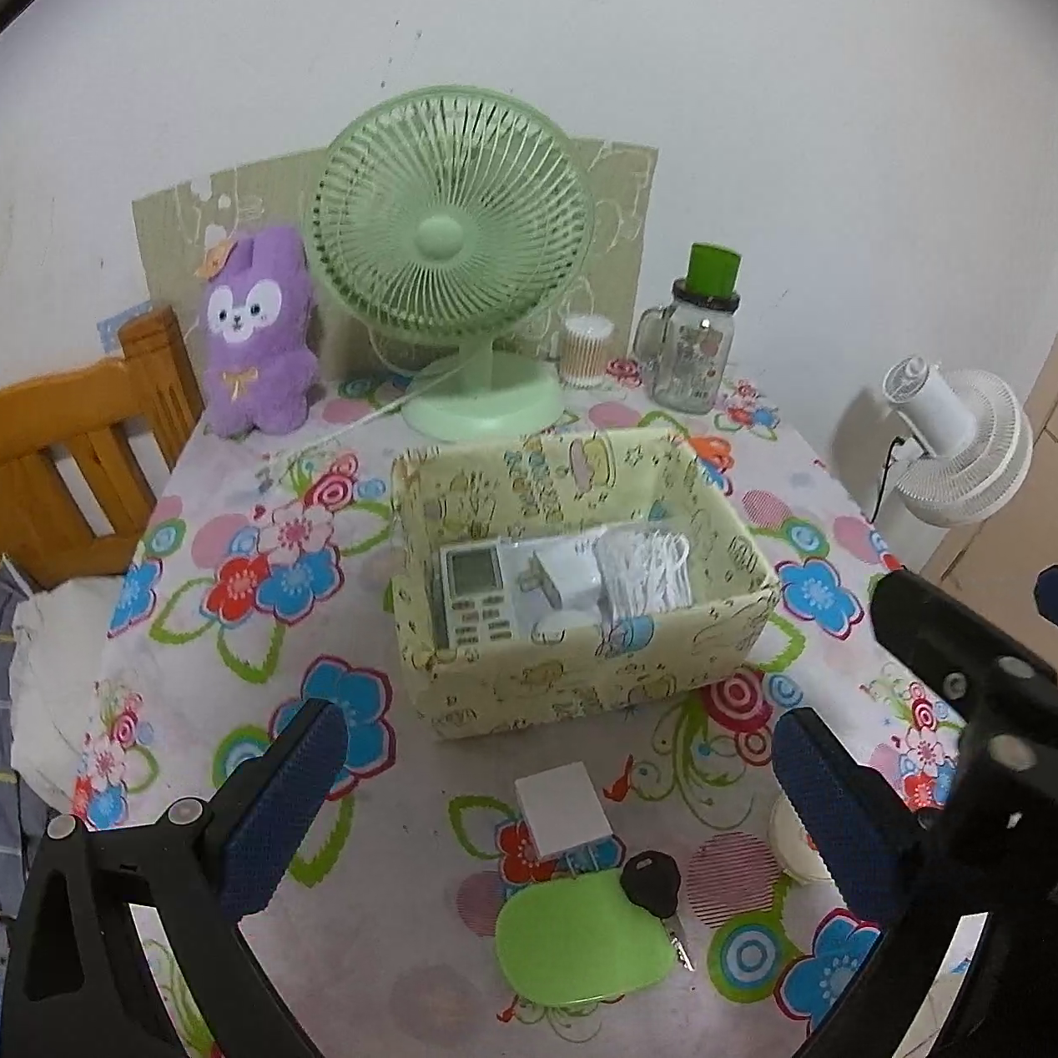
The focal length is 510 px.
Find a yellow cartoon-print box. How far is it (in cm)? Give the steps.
Position in the image: (533, 487)
Endpoints: (562, 436), (598, 710)
Apparent size = sqrt((598 - 562)**2 + (710 - 436)**2) = 276 px
Real size ~ 17.6 cm
Depth = focal length * real size / apparent size = 510 * 17.6 / 276 = 32.5 cm
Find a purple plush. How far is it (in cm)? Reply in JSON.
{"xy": [259, 374], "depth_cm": 43.0}
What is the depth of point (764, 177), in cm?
47.1
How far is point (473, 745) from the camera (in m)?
0.287
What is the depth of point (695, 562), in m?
0.328
